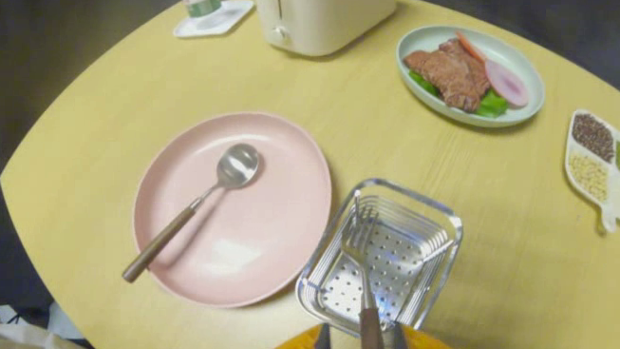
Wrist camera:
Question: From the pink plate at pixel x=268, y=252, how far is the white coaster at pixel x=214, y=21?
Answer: Approximately 47.5 cm.

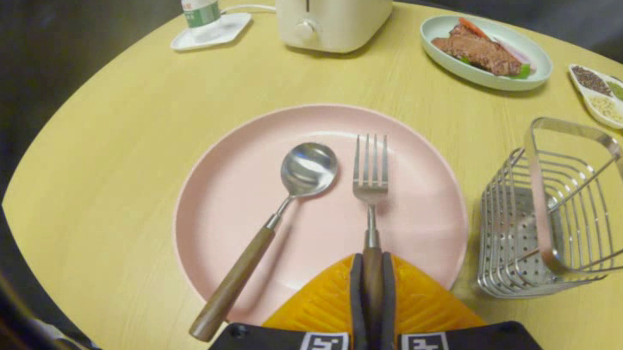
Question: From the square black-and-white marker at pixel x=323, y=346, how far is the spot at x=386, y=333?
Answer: Approximately 2.3 cm.

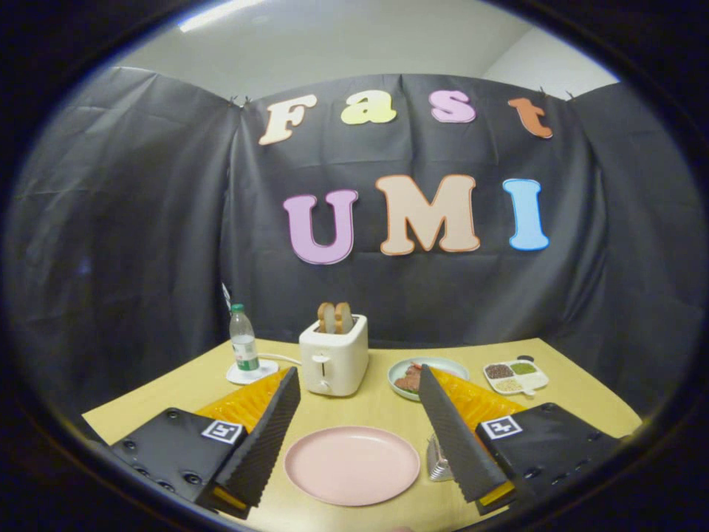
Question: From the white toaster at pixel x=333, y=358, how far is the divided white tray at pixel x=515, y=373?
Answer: Approximately 46.8 cm.

